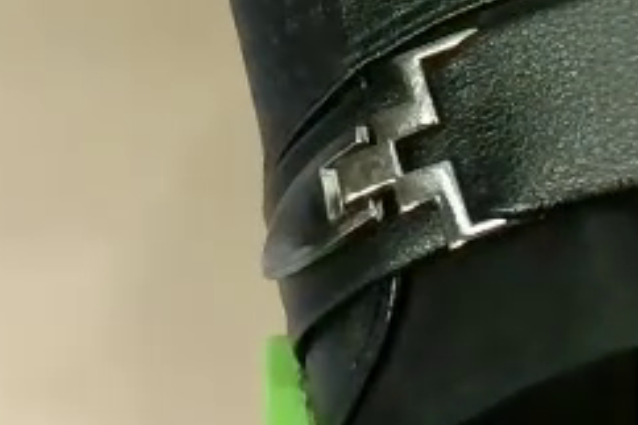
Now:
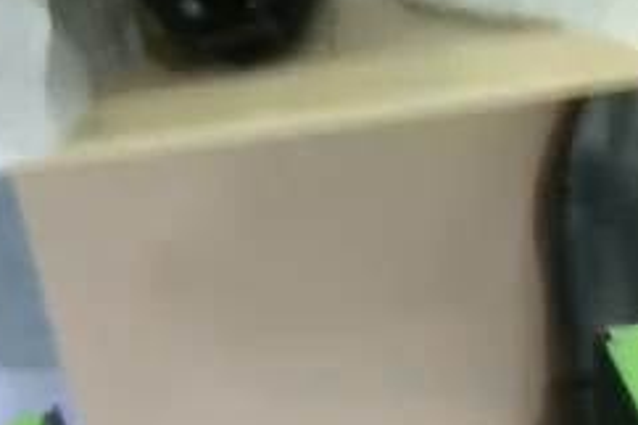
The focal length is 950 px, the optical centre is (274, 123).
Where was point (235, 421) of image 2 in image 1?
[136, 181]
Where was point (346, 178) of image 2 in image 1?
out of view
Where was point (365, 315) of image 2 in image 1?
hidden
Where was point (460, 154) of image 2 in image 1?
out of view
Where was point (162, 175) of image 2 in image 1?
out of view
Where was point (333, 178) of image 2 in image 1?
out of view
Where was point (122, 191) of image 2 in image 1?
out of view
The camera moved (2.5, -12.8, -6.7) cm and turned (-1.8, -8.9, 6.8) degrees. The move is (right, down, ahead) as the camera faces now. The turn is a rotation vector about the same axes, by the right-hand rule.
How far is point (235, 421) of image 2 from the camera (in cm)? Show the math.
In image 1: (136, 181)
Lens distortion: too large to triangulate
Depth by eye ≈ 44.0 cm
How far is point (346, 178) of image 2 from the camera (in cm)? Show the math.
In image 1: out of view, so can't triangulate
Depth by eye ≈ 39.2 cm
